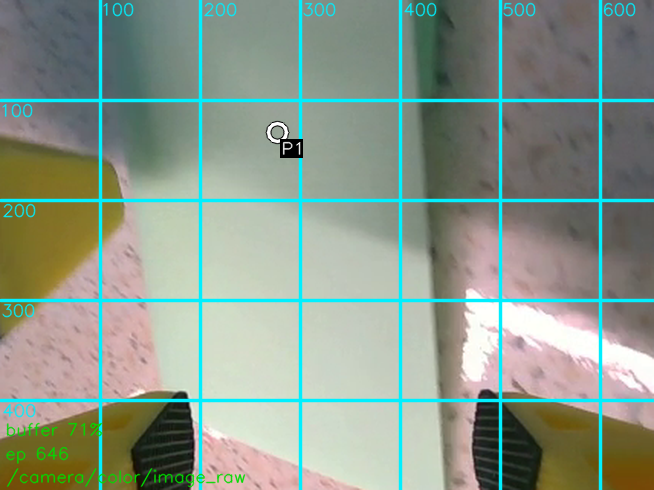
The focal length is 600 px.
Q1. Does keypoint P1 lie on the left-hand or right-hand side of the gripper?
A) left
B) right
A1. A

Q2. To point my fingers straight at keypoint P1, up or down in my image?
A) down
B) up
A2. B

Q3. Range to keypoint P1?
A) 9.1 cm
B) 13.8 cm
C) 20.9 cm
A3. B

